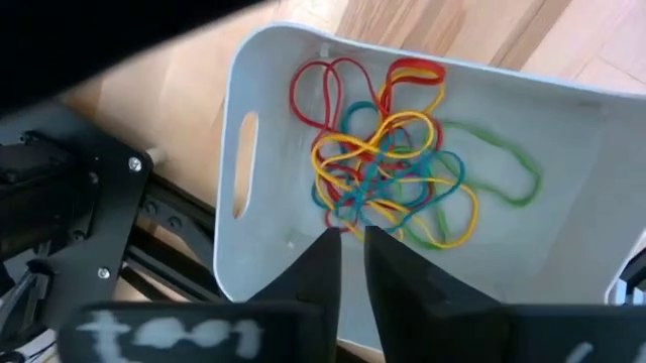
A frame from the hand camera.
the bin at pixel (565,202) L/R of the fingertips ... right
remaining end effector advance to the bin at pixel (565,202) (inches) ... 3.1
